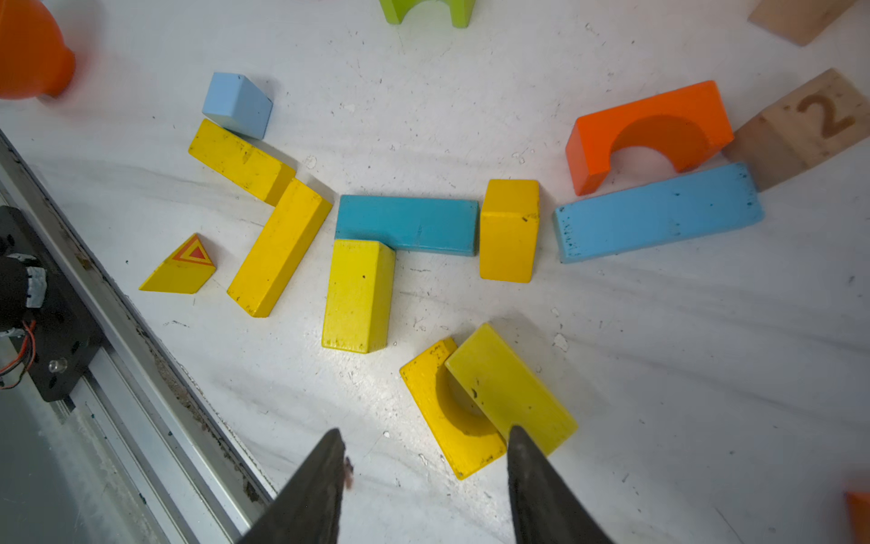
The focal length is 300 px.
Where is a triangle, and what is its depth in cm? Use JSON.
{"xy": [181, 273], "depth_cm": 21.7}
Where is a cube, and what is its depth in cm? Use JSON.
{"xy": [509, 230], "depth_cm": 16.1}
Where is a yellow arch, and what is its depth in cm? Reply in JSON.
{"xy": [437, 405], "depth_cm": 15.5}
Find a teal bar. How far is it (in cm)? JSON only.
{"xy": [409, 223], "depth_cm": 18.5}
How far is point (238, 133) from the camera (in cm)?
24.6
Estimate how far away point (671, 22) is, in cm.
17.4
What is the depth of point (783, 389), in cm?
14.3
